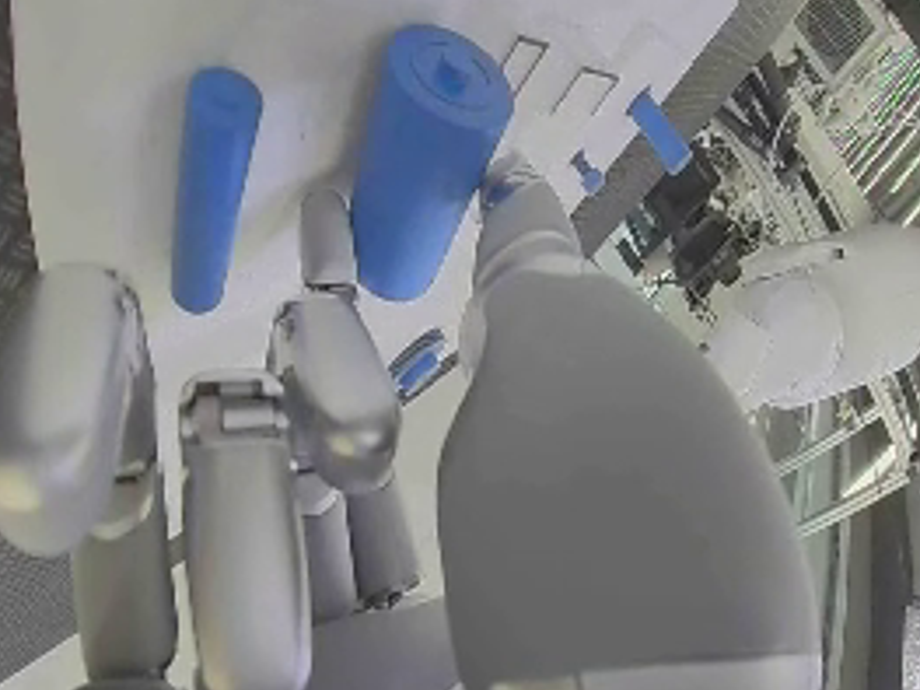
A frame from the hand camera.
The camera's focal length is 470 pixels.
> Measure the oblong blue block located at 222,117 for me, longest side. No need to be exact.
Roughly 5 centimetres.
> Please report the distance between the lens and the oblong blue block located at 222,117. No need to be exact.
8 centimetres.
